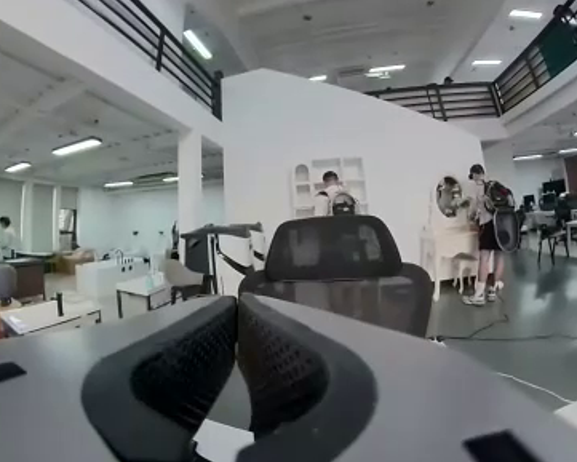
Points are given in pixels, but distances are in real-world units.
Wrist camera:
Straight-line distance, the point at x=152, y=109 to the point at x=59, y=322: 2.21m.
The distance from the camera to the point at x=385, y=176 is 3.34m.
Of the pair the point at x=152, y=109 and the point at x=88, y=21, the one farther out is the point at x=152, y=109.
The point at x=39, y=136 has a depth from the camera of 2.55m.
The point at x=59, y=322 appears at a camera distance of 1.24m.
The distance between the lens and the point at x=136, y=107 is 1.99m.
